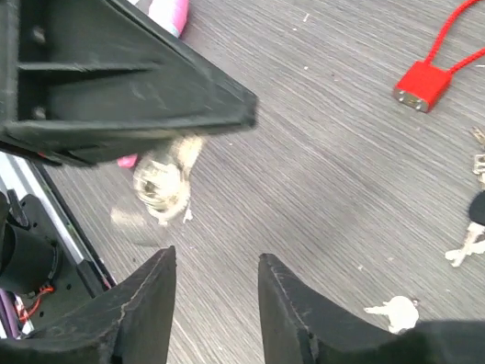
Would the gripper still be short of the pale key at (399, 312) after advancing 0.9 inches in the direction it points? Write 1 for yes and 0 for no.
1
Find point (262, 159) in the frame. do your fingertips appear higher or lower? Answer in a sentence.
In the frame, the fingertips appear lower than point (262, 159).
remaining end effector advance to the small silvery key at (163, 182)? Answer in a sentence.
The forward distance from the fingertips along the gripper's axis to the small silvery key at (163, 182) is 0.7 inches.
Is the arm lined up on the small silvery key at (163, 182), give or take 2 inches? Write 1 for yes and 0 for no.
1
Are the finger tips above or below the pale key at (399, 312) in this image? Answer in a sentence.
In the image, the finger tips are above the pale key at (399, 312).
